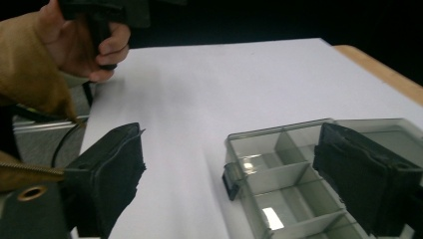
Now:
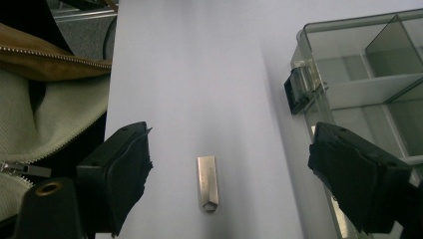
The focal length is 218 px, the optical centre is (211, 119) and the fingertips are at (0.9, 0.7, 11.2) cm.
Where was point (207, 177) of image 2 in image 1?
out of view
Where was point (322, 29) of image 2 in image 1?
[240, 137]
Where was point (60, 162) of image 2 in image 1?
out of view
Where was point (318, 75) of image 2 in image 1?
[241, 168]
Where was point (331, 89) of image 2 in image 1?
[251, 177]
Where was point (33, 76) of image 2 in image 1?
out of view
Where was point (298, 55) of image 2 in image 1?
[227, 155]
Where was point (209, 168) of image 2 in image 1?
out of view
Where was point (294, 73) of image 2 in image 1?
[226, 168]
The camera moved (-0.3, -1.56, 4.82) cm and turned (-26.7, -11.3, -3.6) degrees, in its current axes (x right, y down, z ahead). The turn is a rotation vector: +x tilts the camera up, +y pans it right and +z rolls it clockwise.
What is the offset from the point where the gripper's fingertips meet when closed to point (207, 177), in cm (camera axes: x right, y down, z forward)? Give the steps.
Same point in image 1: out of view, so can't triangulate
Depth by eye: about 15.5 cm
Right of the camera = (x - centre x) * depth / focal length = (207 - 211) * 15.5 / 218 = -0.3 cm
Down from the camera = (y - centre y) * depth / focal length = (177 - 119) * 15.5 / 218 = 4.1 cm
From the fingertips = (right, down, depth) - fingertips = (-0.3, 4.1, 15.5) - (0.9, 0.7, 11.2) = (-1.2, 3.4, 4.3) cm
Between the fingers? no
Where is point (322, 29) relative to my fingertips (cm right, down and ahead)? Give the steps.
Same point in image 1: (240, 137)
Lens distortion: small
Corrected for the turn = (240, 137) rotated by (26.7, 11.3, 3.6) degrees = (292, 33)
Disparity in x = 292 - 322 = -30 px
Pixels from centre = 292 - 211 = 81 px
Depth = (focal length * move right - pixels from centre * move ahead) / disparity = (218 * (-0.3) - 81 * 4.82) / (-30) = (-65.4 - 390.42) / (-30) = -455.82 / (-30) = 15.2 cm
Right of the camera: about 7.9 cm
Down from the camera: about -6.4 cm
From the fingertips = (right, down, depth) - fingertips = (7.9, -6.4, 15.2) - (0.9, 0.7, 11.2) = (7.0, -7.1, 4.0) cm
Between the fingers? no
